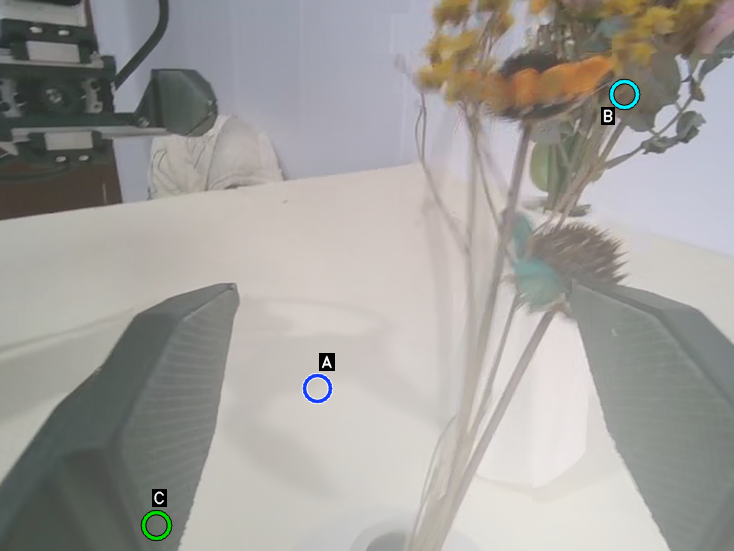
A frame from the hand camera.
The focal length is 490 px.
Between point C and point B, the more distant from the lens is point B.
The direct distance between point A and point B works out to 247 mm.
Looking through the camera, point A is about 337 mm away.
